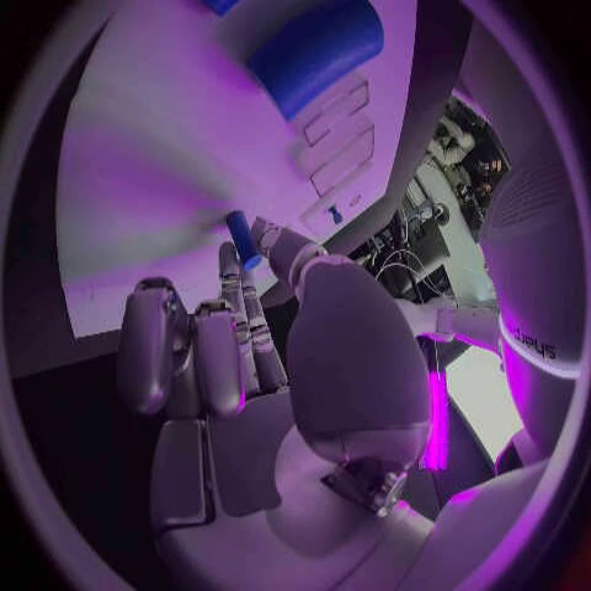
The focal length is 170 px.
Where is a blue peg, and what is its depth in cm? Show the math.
Location: (243, 240)
Endpoints: (233, 211), (254, 267)
Apparent span = sqrt((254 - 233)**2 + (267 - 211)**2) = 60 px
Actual span ~ 4.1 cm
Depth = focal length * actual span / apparent span = 170 * 4.1 / 60 = 11.6 cm
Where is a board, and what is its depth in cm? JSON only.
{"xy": [160, 172], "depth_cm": 6.8}
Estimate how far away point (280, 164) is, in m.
0.118
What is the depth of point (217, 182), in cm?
10.1
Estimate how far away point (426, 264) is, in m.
1.237
